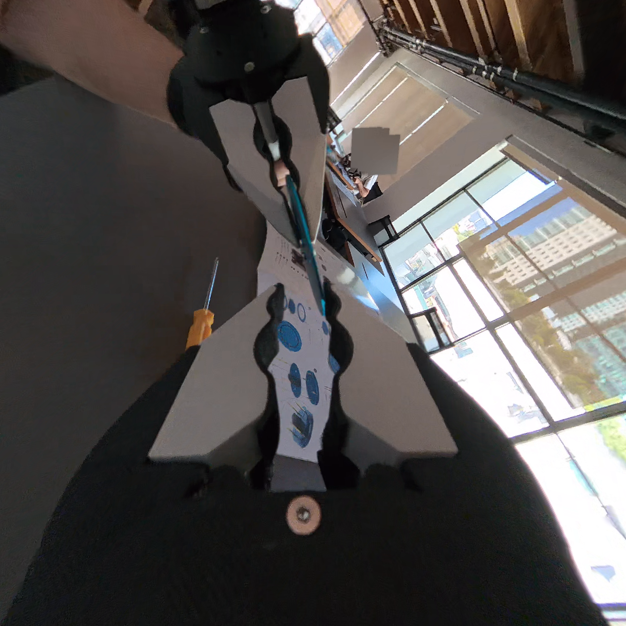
pixel column 431, row 186 depth value: 487.1 cm
camera range to pixel column 607, row 211: 316.8 cm
Euclidean distance pixel column 431, row 186 to pixel column 588, row 396: 363.9 cm
closer one (pixel column 348, row 400, pixel column 49, row 134): pixel column 348, row 400
